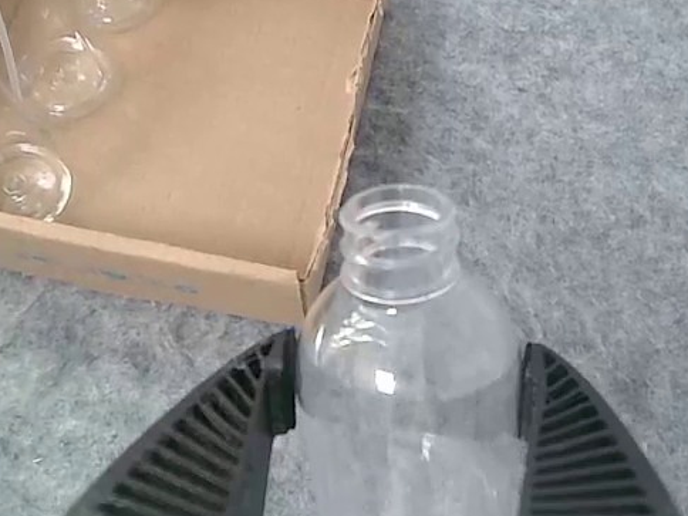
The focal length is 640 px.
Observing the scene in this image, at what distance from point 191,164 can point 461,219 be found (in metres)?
0.117

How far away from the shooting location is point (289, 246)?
26.1 centimetres

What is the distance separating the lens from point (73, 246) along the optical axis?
20.2cm

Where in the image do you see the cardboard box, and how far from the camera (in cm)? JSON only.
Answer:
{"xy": [213, 125], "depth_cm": 28.3}

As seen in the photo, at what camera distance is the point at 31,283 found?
252 mm

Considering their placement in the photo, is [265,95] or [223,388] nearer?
[223,388]

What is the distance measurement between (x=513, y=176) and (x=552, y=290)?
54 millimetres

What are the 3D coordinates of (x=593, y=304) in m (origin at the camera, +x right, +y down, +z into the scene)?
(0.099, 0.019, 0.250)

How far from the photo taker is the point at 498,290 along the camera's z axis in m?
0.253

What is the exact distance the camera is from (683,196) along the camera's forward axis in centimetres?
27.1

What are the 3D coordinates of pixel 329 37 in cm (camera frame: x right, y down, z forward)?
(-0.7, -10.4, 30.3)

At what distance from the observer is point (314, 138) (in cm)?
28.0

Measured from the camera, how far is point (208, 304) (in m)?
0.234

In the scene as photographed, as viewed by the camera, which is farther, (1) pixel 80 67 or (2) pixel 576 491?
(1) pixel 80 67

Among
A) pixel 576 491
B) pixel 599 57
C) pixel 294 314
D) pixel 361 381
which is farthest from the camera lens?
pixel 599 57

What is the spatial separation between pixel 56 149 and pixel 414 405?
0.708 feet

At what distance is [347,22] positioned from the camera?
0.308 metres

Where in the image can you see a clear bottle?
(404, 340)

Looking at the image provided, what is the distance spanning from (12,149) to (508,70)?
22.2 cm
